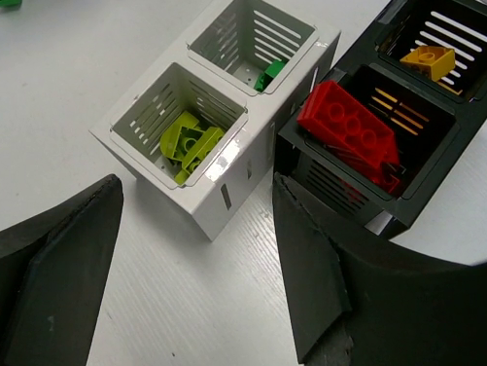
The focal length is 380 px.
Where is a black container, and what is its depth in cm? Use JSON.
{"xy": [434, 119], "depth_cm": 27.9}
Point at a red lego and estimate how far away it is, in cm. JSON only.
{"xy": [332, 116], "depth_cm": 25.8}
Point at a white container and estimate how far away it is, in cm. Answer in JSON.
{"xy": [205, 77], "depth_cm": 29.9}
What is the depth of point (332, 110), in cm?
25.8
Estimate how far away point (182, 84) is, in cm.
33.5
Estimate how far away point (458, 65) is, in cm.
34.3
